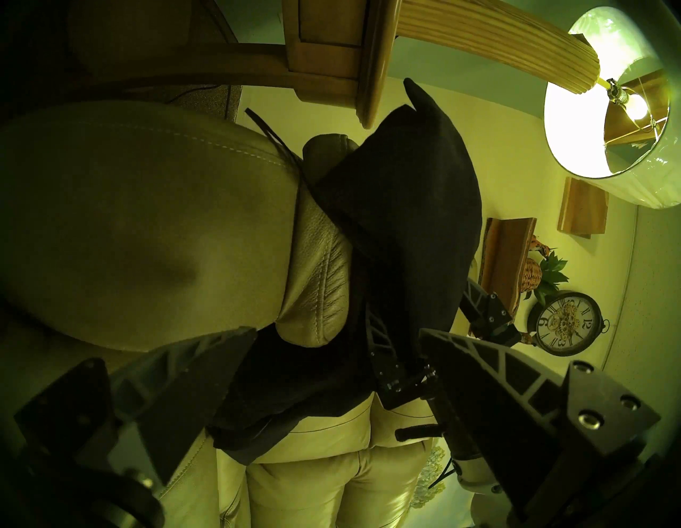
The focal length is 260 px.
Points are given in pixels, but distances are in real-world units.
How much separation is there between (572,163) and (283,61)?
2.184ft

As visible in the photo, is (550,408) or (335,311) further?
(335,311)

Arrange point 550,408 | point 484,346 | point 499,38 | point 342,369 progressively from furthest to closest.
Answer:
point 499,38 > point 342,369 > point 484,346 > point 550,408

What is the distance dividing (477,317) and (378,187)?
0.164 m

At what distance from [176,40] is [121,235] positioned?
696 mm

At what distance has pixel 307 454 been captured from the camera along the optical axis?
0.702 meters

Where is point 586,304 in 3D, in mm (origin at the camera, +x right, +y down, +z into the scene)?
(1411, 240, 1242)

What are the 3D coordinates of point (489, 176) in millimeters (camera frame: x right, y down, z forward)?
(761, -435, 1229)

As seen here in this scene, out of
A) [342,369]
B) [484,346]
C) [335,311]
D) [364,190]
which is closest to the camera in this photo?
[484,346]

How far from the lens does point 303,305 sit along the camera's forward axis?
0.688ft

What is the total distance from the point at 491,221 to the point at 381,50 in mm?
1203

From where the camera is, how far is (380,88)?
0.319m

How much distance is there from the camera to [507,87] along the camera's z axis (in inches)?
40.40

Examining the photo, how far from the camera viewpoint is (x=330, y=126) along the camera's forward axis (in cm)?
120.0

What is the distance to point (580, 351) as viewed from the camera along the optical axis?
1.263 m

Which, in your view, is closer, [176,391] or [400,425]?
[176,391]

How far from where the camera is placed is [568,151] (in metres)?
0.536

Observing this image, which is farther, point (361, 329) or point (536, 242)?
point (536, 242)

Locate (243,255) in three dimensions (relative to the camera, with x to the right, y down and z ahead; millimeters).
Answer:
(-58, -5, 157)

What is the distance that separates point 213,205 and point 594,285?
6.436ft

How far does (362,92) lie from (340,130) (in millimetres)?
958

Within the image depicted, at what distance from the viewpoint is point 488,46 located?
386mm

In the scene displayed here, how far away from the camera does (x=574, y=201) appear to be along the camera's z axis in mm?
1205
